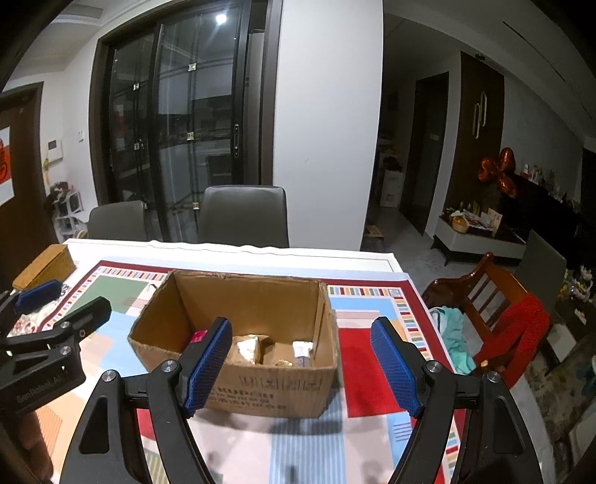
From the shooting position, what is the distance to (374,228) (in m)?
2.086

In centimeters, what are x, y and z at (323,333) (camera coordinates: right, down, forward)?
(2.8, 9.9, 28.2)

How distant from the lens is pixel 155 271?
545mm

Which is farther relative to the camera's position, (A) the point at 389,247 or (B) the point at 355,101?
(A) the point at 389,247

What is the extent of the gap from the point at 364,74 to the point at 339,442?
4.890 ft

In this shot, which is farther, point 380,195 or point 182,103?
point 380,195

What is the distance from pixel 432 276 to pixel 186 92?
2.450 m

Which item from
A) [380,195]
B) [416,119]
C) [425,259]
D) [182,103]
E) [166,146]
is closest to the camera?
[182,103]

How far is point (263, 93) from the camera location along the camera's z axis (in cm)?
104.3

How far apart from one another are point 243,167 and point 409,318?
1.294 metres

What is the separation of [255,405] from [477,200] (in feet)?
9.044

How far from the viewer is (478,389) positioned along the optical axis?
6.0cm

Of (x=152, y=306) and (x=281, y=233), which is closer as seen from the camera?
(x=152, y=306)

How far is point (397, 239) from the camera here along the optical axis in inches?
96.87

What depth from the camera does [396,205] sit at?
131.77 inches

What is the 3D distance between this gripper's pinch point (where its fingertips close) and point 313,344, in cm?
26.0

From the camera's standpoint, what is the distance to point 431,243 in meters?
2.353

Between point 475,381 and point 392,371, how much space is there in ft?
0.130

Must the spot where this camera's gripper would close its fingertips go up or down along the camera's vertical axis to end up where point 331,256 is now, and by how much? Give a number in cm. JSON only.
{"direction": "up", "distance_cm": 3.7}

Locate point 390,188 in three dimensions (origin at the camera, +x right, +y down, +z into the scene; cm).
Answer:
(135.4, -103.0, 322.5)

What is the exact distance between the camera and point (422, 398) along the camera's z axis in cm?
6.3

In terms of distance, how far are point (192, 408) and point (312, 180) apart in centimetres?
134.1

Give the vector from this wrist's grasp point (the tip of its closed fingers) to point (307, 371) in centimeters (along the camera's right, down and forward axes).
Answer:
(0.5, 6.8, 6.2)

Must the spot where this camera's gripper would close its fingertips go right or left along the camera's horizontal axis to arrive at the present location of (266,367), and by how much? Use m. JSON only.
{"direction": "left", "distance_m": 0.033}

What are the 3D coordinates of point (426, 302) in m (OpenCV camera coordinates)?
(0.416, 0.152, 0.674)

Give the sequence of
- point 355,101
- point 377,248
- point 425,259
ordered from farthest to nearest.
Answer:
point 425,259
point 377,248
point 355,101

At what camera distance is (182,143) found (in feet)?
4.185
